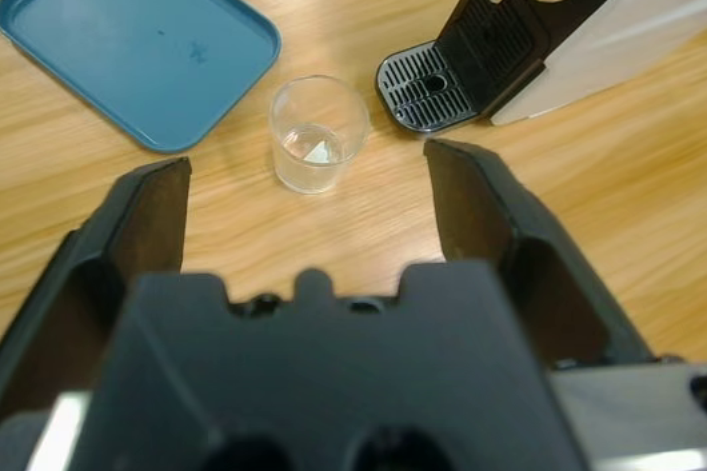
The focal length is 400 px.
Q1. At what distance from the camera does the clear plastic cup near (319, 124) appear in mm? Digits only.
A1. 369

